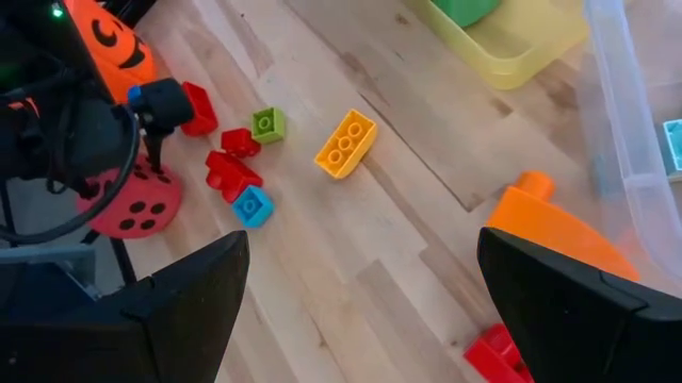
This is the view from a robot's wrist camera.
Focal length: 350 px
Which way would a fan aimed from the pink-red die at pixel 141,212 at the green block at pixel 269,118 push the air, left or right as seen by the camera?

Right

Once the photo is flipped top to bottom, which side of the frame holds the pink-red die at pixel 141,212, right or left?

Left

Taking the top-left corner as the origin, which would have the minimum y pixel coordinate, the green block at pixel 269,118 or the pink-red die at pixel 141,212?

The green block

